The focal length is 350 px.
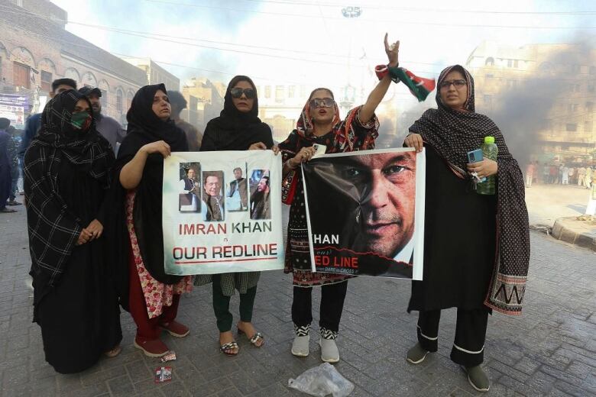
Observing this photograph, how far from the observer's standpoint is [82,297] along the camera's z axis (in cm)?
231

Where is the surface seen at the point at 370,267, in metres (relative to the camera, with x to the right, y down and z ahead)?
(0.49, 0.47, 2.36)

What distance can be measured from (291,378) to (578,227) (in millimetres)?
8429

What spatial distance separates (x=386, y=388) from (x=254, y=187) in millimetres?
1606

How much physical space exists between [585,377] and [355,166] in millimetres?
2243

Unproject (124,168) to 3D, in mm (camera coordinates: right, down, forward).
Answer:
(-1153, -200, 2326)

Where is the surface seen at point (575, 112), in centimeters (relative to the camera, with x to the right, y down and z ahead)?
(2094, -648, 2644)

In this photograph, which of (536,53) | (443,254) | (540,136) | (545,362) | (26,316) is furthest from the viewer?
(536,53)

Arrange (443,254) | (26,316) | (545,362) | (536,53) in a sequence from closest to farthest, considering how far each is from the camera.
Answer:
(443,254) → (545,362) → (26,316) → (536,53)

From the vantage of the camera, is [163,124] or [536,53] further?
[536,53]

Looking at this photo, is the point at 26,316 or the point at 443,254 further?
the point at 26,316

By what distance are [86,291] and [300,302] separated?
1.46 m

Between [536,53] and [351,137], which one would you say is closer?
[351,137]

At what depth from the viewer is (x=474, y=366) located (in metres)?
2.36

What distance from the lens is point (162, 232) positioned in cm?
250

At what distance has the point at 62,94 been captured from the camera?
2.23 m

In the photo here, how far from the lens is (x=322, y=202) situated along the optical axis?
2.45m

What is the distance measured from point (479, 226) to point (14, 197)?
11.3 meters

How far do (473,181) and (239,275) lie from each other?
5.75 feet

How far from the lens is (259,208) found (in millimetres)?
2486

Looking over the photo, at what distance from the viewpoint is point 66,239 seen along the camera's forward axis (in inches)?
87.7

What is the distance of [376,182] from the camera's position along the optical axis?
233 cm

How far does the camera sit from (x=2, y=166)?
315 inches
